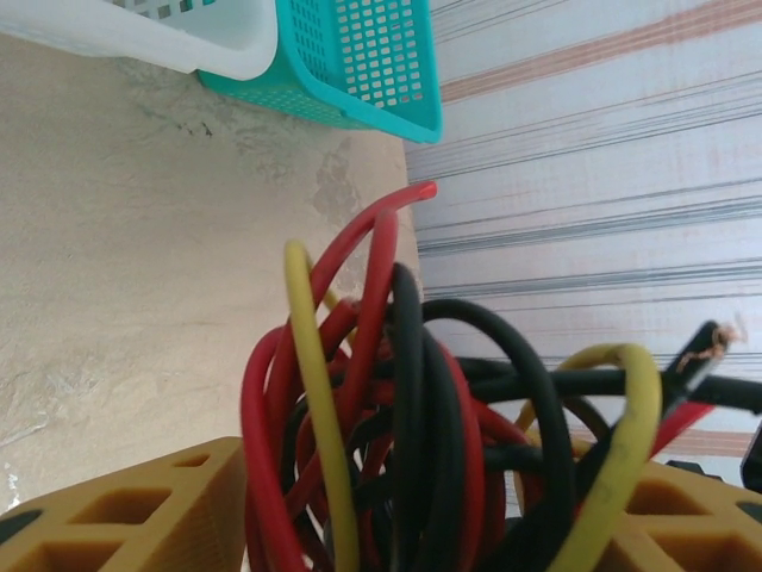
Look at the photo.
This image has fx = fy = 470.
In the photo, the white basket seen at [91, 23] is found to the left of the gripper.
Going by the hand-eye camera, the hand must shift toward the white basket up.
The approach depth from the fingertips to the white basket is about 4.4 inches.
